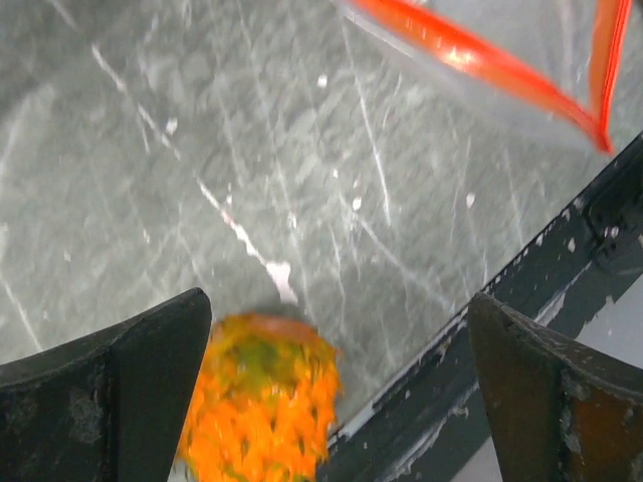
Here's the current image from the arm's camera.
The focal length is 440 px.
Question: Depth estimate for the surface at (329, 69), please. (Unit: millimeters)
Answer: 324

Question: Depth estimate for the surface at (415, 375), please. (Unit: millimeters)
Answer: 365

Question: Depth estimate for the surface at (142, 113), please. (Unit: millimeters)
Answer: 289

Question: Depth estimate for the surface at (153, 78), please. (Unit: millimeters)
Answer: 289

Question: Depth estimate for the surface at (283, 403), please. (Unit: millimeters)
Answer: 230

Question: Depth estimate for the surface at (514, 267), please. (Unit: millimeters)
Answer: 389

